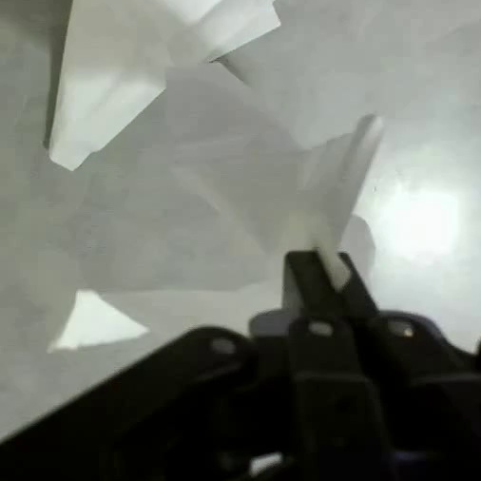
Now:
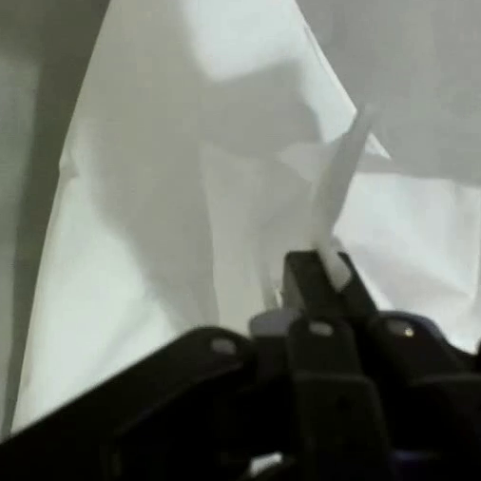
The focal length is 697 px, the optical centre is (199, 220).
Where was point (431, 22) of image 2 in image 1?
out of view
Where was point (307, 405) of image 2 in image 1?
on the gripper
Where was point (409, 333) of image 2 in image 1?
on the gripper
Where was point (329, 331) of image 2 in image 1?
on the gripper
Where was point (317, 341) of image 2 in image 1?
on the gripper
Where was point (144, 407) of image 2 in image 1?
on the gripper
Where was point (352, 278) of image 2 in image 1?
on the gripper
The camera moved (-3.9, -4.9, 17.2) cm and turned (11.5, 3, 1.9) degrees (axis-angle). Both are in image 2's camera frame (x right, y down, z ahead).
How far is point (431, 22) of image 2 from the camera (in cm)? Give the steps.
Match in image 1: out of view, so can't triangulate
Estimated depth ≈ 29.8 cm
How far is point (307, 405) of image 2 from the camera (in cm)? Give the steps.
Match in image 1: it moves with the camera, so can't triangulate
Estimated depth ≈ 9.7 cm
